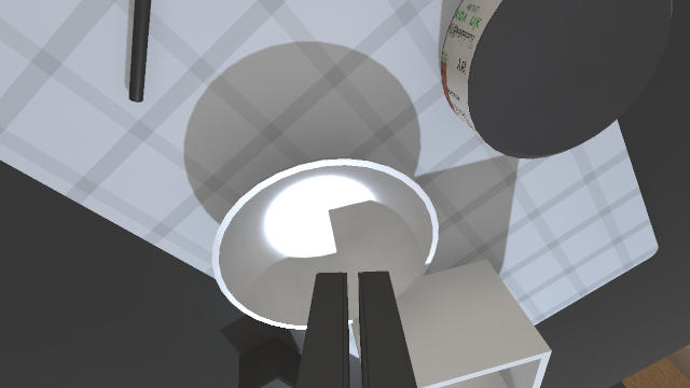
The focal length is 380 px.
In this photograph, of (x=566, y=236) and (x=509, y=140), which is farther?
(x=566, y=236)

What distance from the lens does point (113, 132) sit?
0.530ft

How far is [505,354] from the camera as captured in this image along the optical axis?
20.6cm

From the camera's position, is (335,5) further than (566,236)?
No

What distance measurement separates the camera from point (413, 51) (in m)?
0.167

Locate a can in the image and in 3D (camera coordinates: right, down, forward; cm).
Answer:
(549, 68), at (7.9, -4.8, 14.6)

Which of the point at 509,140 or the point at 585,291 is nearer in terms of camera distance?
the point at 509,140

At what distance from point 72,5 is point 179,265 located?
13.3 centimetres

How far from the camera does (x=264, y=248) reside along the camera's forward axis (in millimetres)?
206

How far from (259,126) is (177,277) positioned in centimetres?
10.7

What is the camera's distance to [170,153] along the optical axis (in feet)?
0.564

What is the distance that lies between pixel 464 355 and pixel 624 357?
31.2 centimetres

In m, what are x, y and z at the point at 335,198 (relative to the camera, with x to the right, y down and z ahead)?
(-0.005, 0.003, 0.200)

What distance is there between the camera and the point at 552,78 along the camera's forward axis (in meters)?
0.148

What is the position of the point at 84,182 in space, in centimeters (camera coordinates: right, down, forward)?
(-11.8, -0.5, 17.2)

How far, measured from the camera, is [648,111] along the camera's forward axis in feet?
0.708

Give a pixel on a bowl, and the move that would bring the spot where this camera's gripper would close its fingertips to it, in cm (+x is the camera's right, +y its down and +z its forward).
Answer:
(321, 236), offset (-1.5, 0.0, 12.5)

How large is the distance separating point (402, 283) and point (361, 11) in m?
0.141

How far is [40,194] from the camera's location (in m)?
0.173

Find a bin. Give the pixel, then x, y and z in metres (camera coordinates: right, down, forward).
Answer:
(469, 332), at (0.072, 0.080, 0.219)
